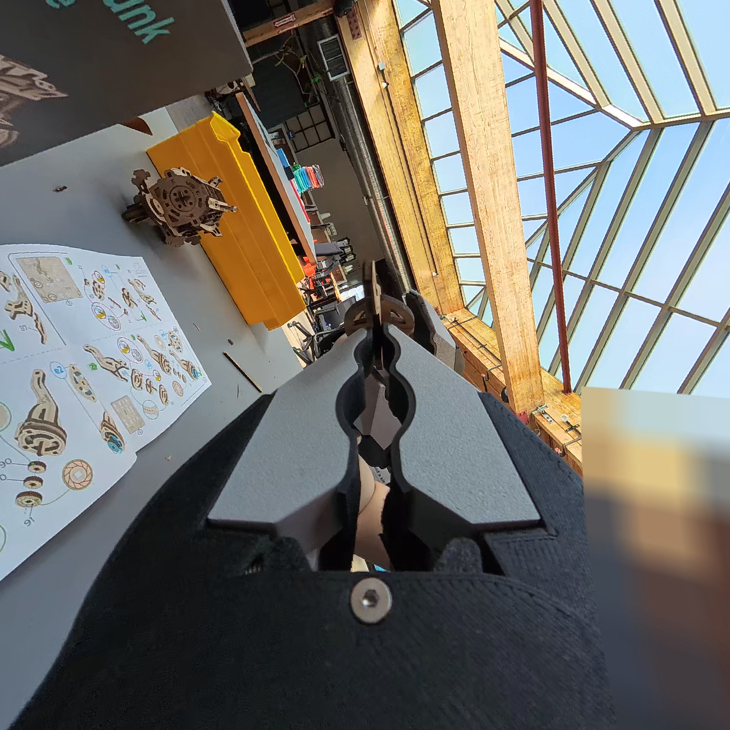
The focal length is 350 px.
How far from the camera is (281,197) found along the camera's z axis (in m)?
1.59

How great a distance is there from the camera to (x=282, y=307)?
0.57 meters

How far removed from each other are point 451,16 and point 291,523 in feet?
16.40

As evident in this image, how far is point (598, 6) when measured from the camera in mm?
4097

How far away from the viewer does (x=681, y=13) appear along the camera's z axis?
357.0 cm

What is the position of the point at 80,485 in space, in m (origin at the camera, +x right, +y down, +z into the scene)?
(-0.139, 0.059, 0.178)

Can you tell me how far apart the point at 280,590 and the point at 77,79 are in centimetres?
17.0

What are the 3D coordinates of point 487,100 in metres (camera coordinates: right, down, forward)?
(1.404, -2.998, 3.801)

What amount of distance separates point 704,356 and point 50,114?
626.2 centimetres

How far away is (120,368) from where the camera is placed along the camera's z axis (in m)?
0.25

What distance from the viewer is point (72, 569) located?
6.93 inches

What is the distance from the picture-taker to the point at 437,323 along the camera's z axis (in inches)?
7.14

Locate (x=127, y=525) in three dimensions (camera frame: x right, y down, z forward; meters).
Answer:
(-0.140, 0.095, 0.214)

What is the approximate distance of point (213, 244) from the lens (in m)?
0.52

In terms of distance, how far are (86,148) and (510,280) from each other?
17.134 feet

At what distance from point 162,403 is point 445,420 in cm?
26.2

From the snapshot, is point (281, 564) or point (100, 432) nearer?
point (281, 564)

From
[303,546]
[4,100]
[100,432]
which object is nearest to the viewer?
[303,546]

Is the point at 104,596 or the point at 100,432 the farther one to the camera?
the point at 100,432

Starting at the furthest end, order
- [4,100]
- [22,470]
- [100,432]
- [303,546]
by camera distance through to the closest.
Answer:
[100,432], [22,470], [4,100], [303,546]

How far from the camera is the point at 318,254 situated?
2186 mm

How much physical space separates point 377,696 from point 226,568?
0.101 ft
